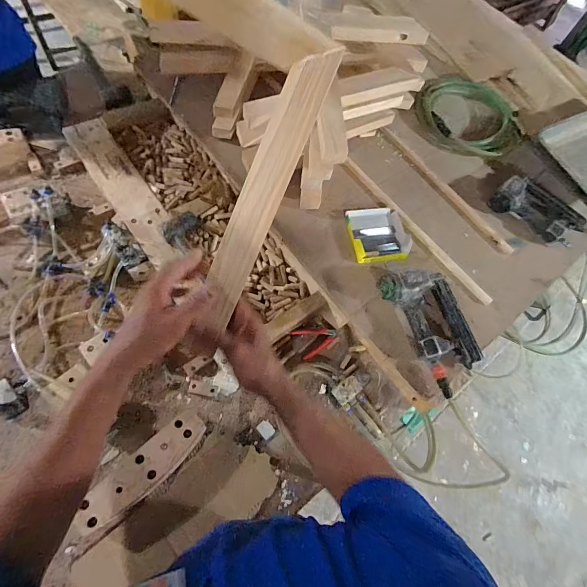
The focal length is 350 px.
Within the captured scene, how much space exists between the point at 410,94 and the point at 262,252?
2.281ft

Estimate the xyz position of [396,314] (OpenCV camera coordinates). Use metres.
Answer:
(0.227, 0.046, 0.764)

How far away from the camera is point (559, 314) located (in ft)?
6.65

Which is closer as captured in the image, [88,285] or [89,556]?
[89,556]

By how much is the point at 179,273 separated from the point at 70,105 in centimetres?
93.5

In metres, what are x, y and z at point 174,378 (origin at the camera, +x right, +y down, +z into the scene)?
(-0.265, 0.189, 0.772)

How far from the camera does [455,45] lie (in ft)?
3.85

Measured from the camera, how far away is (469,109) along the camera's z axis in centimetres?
109.9

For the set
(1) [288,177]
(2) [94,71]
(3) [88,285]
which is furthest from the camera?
(2) [94,71]

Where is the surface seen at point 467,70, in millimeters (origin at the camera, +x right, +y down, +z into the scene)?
(583, -746, 1161)

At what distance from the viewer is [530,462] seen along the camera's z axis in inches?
63.77

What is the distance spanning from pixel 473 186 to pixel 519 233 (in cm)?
18.7

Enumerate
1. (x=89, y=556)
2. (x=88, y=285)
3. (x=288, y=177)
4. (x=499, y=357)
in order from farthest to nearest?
(x=499, y=357) > (x=88, y=285) > (x=89, y=556) > (x=288, y=177)

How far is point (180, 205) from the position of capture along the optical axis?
2.908ft

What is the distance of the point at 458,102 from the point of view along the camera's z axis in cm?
109.8

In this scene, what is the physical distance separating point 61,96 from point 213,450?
108.1 centimetres

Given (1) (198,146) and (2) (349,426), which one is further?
(1) (198,146)

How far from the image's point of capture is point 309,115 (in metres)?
0.46

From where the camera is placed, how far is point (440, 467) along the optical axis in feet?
5.14

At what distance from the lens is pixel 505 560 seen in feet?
4.54

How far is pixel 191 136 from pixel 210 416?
29.56 inches

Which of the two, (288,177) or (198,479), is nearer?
(288,177)

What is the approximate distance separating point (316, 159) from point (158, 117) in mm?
595
